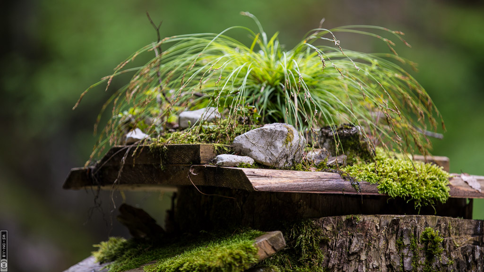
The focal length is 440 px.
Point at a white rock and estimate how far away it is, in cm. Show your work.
Pixel: (272, 145)
Edges: (232, 143), (304, 147)
Size in pixels = √((304 - 232)² + (147 - 143)²) = 72 px
True size ≈ 7.6 cm
Distance = focal length × true size / size in pixels = 440 × 7.6 / 72 = 46.4 cm
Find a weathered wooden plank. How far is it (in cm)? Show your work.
Pixel: (156, 177)
Edges: (67, 177), (246, 177)
Size in pixels = 246 - 67 = 179 px
True size ≈ 21.6 cm
Distance = focal length × true size / size in pixels = 440 × 21.6 / 179 = 53.1 cm
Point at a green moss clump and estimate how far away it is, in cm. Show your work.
Pixel: (403, 179)
Edges: (341, 168), (449, 190)
Size in pixels = √((449 - 341)² + (190 - 168)²) = 110 px
True size ≈ 12.6 cm
Distance = focal length × true size / size in pixels = 440 × 12.6 / 110 = 50.4 cm
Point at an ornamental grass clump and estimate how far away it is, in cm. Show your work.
Pixel: (275, 84)
Edges: (89, 88), (426, 93)
Size in pixels = √((426 - 89)² + (93 - 88)²) = 337 px
True size ≈ 44.1 cm
Distance = focal length × true size / size in pixels = 440 × 44.1 / 337 = 57.6 cm
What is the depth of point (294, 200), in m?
0.485
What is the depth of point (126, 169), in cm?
55.8
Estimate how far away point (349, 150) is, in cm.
53.9
